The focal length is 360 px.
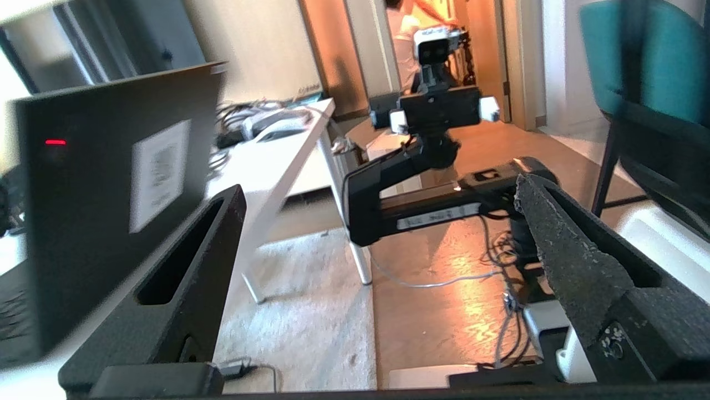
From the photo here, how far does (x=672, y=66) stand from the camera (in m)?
0.688

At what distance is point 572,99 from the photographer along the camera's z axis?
2.201 m

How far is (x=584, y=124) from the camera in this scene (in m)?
2.260
